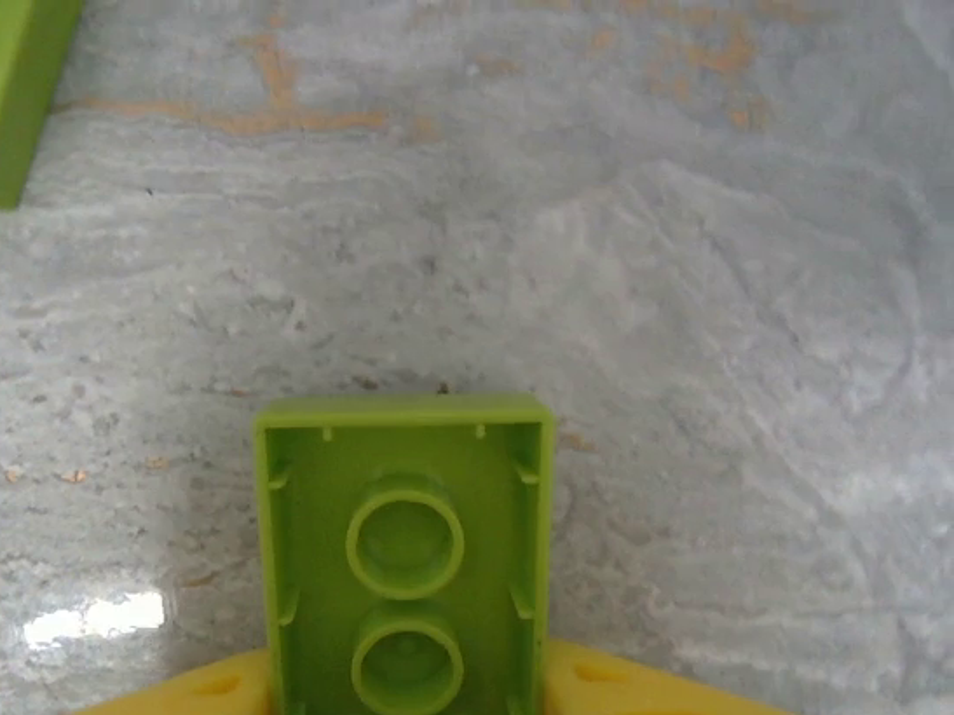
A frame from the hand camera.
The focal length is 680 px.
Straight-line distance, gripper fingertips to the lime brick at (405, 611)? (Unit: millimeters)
17 mm.

